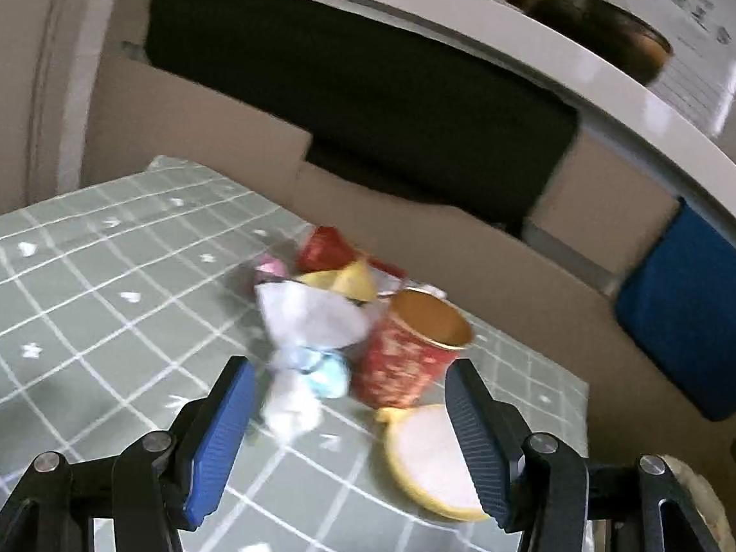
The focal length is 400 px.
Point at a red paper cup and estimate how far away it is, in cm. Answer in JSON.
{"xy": [405, 353], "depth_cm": 25.5}
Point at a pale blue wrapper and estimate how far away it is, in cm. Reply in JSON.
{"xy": [325, 373], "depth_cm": 25.7}
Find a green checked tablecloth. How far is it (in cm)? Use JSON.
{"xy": [26, 328], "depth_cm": 19.8}
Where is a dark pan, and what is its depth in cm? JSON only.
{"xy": [598, 26], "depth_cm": 45.3}
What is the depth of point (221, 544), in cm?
15.4
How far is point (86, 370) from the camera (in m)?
0.20
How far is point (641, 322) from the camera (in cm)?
40.0
